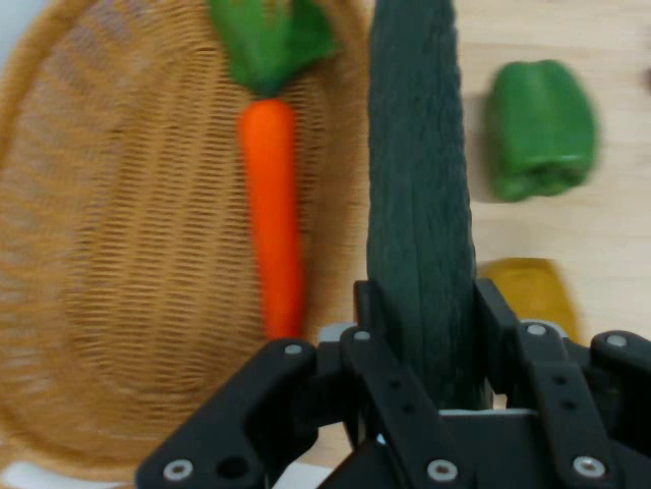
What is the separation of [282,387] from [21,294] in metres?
0.36

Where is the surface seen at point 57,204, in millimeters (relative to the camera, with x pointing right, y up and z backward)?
(-197, 29, -454)

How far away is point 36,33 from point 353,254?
11.10 inches

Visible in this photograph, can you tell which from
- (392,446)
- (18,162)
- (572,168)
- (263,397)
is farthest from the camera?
(18,162)

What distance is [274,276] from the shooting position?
1.302ft

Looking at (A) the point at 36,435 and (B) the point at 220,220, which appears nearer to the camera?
(A) the point at 36,435

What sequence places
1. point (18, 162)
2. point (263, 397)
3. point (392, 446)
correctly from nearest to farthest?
point (392, 446)
point (263, 397)
point (18, 162)

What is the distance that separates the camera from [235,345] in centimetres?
40.9

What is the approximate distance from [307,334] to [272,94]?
0.18 meters

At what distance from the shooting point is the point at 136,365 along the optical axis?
414 millimetres

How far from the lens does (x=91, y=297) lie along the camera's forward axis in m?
0.44

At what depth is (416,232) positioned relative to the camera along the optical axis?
180mm

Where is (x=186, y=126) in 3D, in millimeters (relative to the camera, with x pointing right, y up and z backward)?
(-107, 90, -474)

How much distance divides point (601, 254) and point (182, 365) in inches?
11.06

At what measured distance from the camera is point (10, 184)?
0.43 metres

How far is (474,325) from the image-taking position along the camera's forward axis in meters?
0.17

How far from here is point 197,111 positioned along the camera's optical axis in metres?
0.48

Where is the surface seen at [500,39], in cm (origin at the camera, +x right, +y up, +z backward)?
(13.0, 15.2, -46.1)

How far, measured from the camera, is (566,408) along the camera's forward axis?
0.359 ft

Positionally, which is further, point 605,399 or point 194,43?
point 194,43

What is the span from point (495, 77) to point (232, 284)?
221 millimetres

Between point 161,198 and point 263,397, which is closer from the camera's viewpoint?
point 263,397

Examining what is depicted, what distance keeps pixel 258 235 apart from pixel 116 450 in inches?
6.21
